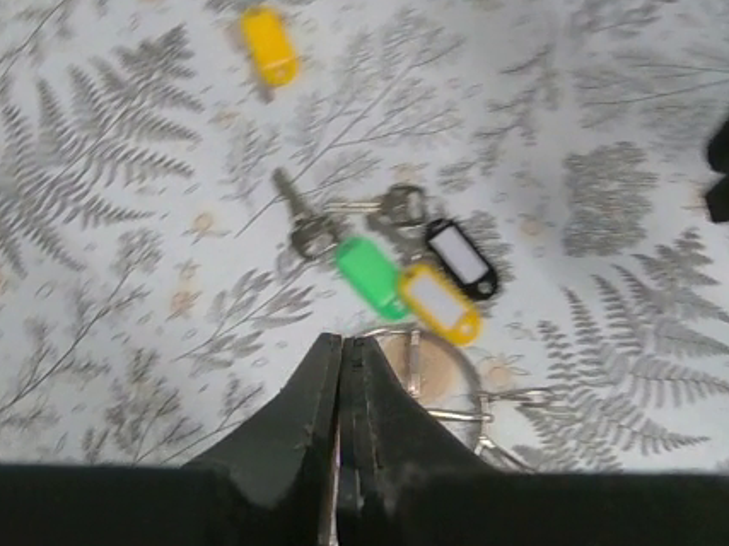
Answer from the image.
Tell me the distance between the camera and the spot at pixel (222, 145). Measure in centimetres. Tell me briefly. 34.7 centimetres from the camera.
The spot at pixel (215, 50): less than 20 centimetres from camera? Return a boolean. false
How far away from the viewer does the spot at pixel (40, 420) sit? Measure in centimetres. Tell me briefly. About 30.7 centimetres.
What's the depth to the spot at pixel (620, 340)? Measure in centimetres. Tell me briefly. It's about 34.0 centimetres away.
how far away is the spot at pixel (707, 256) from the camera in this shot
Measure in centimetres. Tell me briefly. Looks like 35.5 centimetres.
